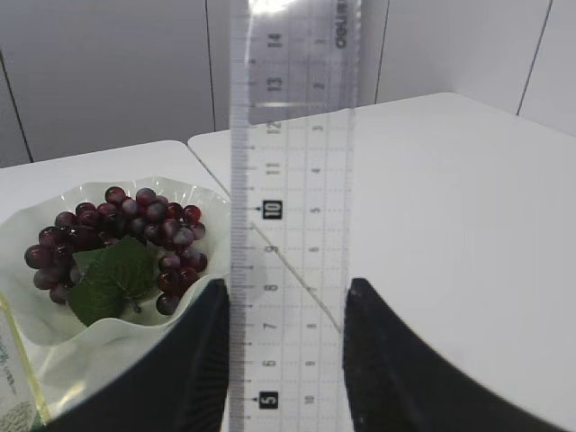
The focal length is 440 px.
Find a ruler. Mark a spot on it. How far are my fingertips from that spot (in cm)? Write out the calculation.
Where the fingertips would meet: at (285, 291), depth ≈ 12.1 cm
Ruler: at (294, 47), depth ≈ 10.5 cm
Forward = object depth − fingertip depth = 10.5 − 12.1 = -1.6 cm
Right of the fingertips ≈ 0.2 cm
Down from the fingertips ≈ -6.1 cm
Distance = √(forward² + right² + down²) = √((-1.6)² + 0.2² + (-6.1)²) = 6.3 cm
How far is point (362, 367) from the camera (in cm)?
9.6
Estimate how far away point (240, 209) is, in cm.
10.8
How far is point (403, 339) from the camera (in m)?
0.086
